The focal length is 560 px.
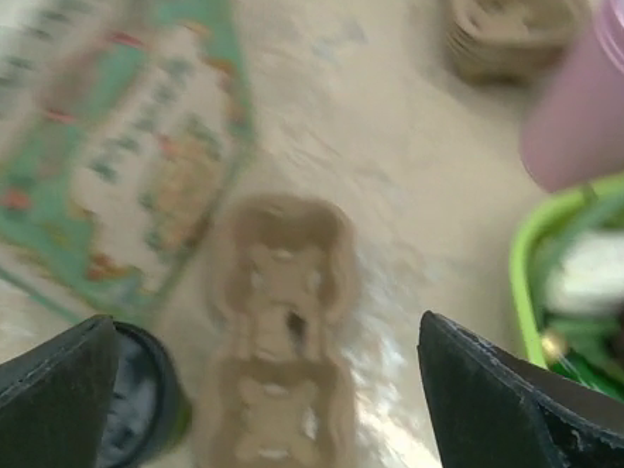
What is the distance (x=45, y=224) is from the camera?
0.254 metres

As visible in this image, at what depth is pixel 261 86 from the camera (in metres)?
0.510

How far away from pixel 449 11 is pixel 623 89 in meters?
0.160

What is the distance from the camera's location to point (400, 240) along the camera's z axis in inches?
17.71

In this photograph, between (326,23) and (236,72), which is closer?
(236,72)

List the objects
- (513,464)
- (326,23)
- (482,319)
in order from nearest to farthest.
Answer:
(513,464) < (482,319) < (326,23)

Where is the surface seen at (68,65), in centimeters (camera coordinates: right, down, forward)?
(-10.2, -7.1, 22.7)

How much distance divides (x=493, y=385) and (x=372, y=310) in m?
0.328

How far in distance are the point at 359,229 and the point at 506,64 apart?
0.174m

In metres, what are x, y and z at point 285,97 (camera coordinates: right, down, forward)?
(-0.024, -0.122, 0.505)

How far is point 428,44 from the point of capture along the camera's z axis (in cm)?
52.9

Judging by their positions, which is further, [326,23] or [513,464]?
[326,23]

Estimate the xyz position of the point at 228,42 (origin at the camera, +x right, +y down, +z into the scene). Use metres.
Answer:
(-0.052, -0.118, 0.346)

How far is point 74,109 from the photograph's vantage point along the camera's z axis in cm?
24.0

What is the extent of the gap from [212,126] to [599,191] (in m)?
0.257

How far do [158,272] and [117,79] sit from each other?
0.530ft

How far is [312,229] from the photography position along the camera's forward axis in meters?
0.419

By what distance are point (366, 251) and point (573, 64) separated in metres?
0.194

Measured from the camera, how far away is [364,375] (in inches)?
16.02

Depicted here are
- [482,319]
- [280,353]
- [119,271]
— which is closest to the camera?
[119,271]

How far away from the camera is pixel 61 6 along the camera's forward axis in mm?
212

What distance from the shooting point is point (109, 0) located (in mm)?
235

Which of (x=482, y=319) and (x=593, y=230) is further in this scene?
(x=482, y=319)
